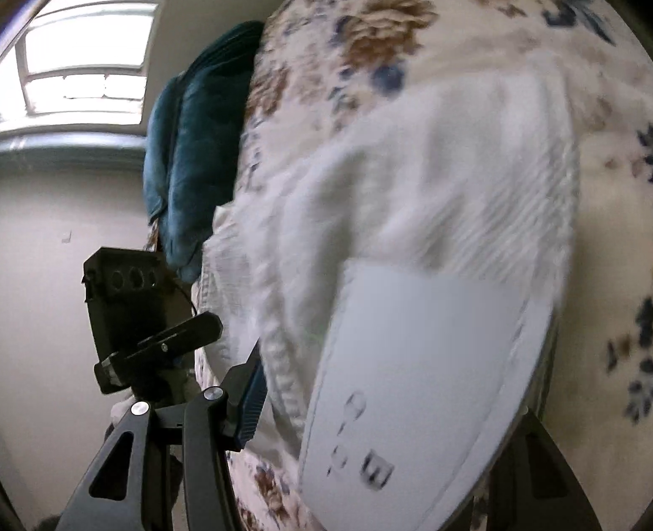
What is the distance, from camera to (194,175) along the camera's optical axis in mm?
711

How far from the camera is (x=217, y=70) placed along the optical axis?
0.664m

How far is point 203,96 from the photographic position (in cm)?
66.8

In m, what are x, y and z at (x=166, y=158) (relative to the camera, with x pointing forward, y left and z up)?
(0.818, 0.629, 0.427)

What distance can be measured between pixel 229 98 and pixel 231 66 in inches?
6.10

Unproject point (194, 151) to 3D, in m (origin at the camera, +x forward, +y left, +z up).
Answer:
(0.698, 0.421, 0.369)

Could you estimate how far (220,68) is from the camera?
2.192 ft

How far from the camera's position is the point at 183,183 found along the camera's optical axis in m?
0.716

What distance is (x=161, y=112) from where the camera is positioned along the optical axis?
0.741 m

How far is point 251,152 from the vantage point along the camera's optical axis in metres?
0.435

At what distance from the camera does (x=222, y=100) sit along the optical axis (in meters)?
0.690

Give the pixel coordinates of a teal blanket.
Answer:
(195, 150)

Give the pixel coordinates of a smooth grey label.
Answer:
(415, 369)
